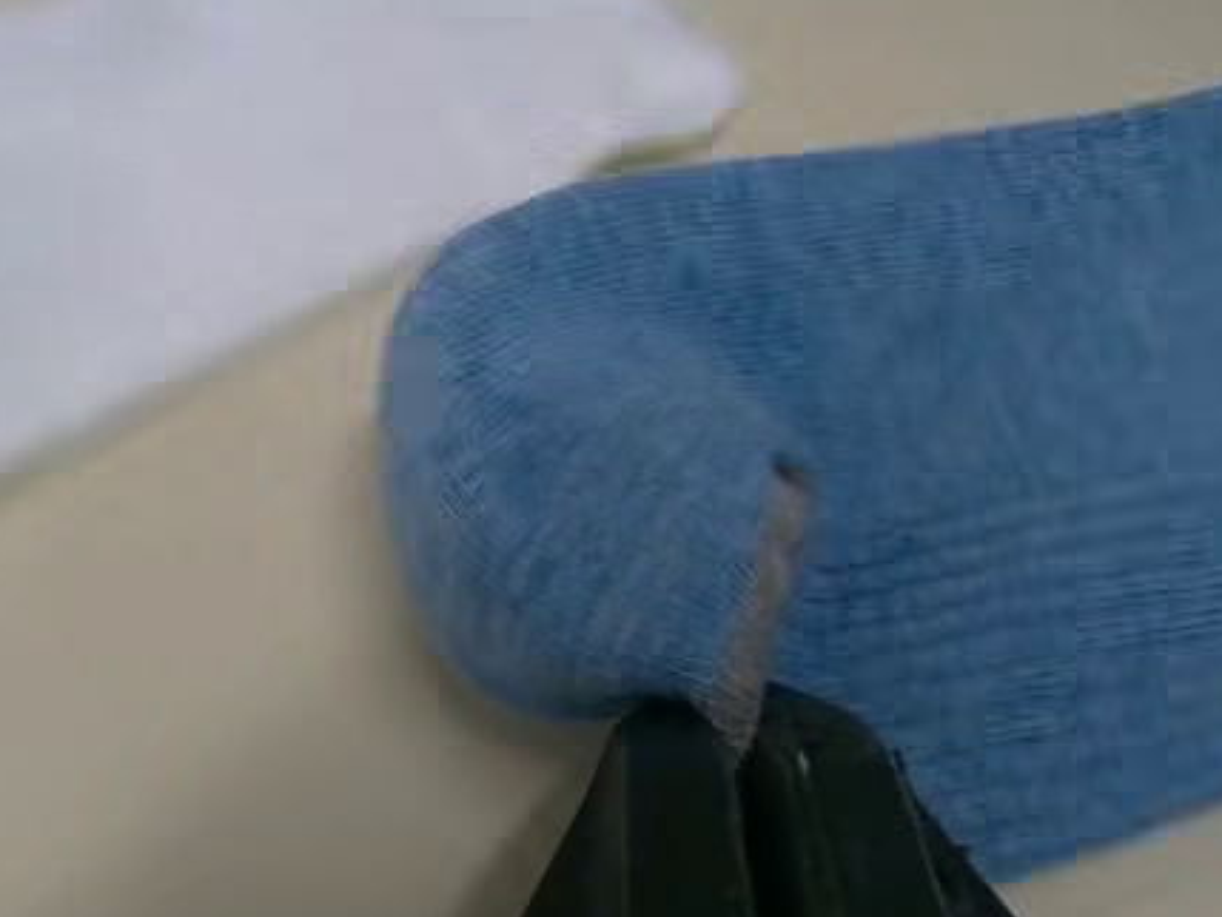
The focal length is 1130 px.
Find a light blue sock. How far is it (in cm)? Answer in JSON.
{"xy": [1137, 408], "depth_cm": 12.4}
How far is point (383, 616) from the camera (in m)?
0.116
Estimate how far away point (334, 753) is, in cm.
10.7
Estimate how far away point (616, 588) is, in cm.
8.8
